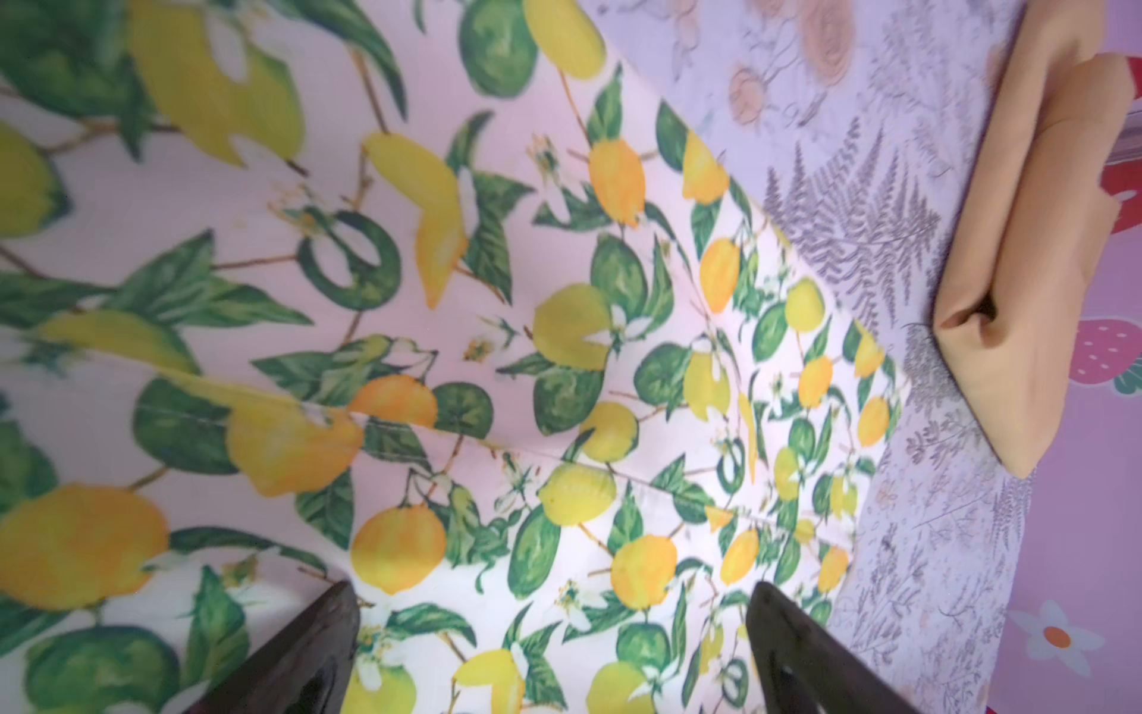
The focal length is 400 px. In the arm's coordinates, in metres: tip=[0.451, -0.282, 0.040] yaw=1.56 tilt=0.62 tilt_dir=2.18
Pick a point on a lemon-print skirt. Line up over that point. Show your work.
Lemon-print skirt: at (418, 335)
Where the gripper would land: (518, 548)
Gap right in the image: about -0.025 m
Gap up in the image: about 0.058 m
Image right, in the arm's axes = (cos(yaw), sin(yaw)) = (cos(1.56), sin(1.56)) = (0.011, 1.000)
Image up, in the arm's axes = (-sin(yaw), cos(yaw)) = (-1.000, 0.011)
Move = gap right * image right + gap up * image up = -0.025 * (0.011, 1.000) + 0.058 * (-1.000, 0.011) = (-0.058, -0.024) m
New position = tip + move = (0.451, -0.282) + (-0.058, -0.024) = (0.393, -0.306) m
Length of the move = sqrt((-0.058)^2 + (-0.024)^2) = 0.063 m
Lined up before moving (within 0.02 m)? 0.063 >= 0.02, so no
